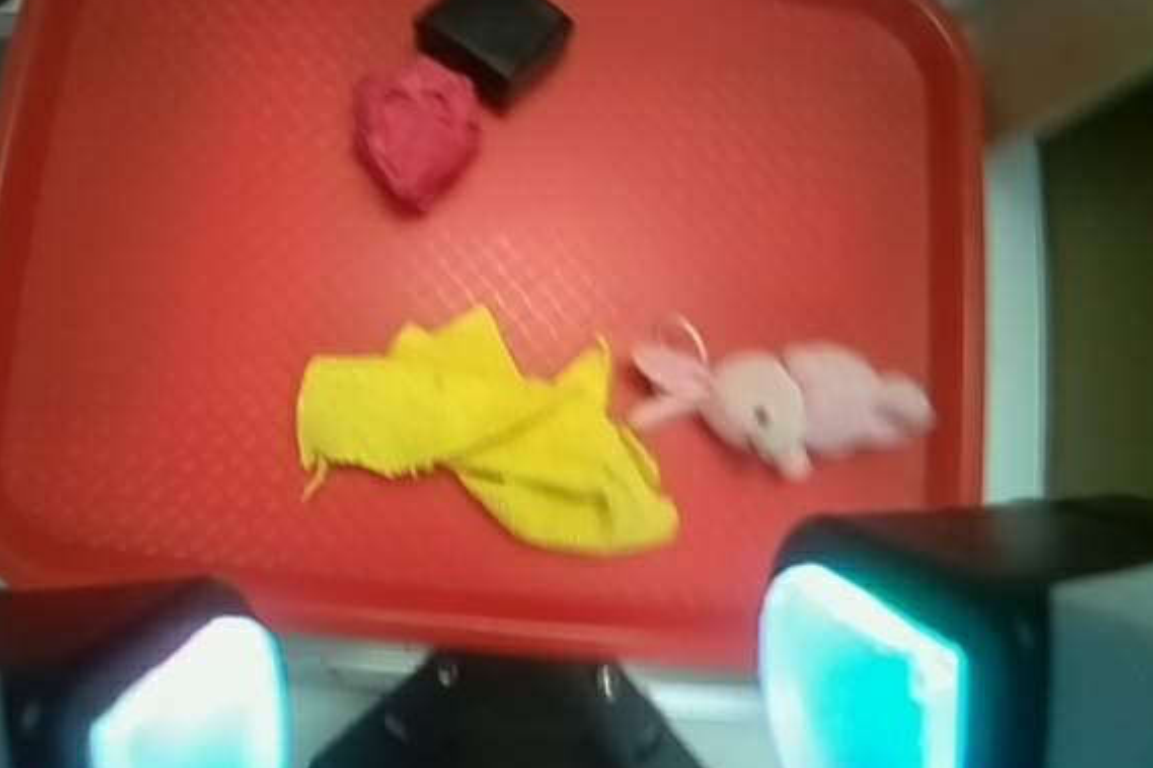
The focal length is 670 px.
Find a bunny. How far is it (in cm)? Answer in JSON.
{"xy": [813, 398], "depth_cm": 24.9}
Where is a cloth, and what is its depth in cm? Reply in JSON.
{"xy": [529, 444], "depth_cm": 25.0}
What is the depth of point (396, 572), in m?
0.26
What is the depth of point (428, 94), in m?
0.24
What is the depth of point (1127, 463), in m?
0.26
